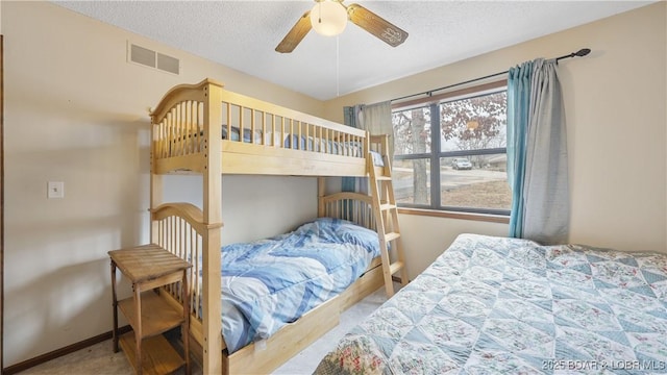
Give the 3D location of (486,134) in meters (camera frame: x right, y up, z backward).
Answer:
(1.53, 0.53, -2.54)

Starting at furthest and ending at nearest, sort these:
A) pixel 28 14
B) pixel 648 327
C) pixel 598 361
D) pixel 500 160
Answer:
pixel 500 160 > pixel 28 14 > pixel 648 327 > pixel 598 361

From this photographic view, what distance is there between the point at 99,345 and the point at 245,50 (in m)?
2.65

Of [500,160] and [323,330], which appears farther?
[500,160]

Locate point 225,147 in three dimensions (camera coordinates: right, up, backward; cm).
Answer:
(-62, 23, -145)

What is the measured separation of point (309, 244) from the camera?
2613 millimetres

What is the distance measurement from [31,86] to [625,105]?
13.6 ft

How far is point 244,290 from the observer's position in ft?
5.16

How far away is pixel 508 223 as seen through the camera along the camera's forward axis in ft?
7.68

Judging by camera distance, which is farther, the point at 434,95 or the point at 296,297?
the point at 434,95

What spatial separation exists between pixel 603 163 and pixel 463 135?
42.3 inches

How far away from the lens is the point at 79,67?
6.04 ft

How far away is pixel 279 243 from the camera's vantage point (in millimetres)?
2668

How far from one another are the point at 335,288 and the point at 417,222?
1.29 metres

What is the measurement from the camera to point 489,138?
2520 mm

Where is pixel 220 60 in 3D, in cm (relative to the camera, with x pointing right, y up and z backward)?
(-113, 127, -254)

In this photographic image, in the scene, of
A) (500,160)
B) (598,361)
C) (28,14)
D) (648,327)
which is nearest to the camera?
(598,361)

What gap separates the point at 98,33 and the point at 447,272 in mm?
3069

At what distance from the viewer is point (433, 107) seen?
283 centimetres

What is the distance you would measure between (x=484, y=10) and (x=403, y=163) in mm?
1606

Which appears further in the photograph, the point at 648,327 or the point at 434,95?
the point at 434,95

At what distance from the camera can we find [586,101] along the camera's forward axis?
199 centimetres

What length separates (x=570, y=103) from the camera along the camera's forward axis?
205 centimetres
